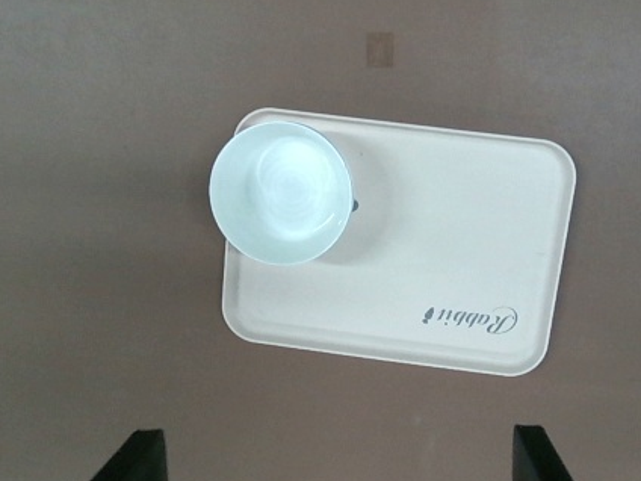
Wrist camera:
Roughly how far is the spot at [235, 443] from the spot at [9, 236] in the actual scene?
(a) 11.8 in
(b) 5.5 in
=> a
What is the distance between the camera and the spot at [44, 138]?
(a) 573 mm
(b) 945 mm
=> a
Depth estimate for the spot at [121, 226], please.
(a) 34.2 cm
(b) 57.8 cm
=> b
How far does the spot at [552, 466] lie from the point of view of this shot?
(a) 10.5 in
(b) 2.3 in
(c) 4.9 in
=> c
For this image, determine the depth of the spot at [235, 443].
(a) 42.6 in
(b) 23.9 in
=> b
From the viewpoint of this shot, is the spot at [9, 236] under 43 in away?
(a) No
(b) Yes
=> b
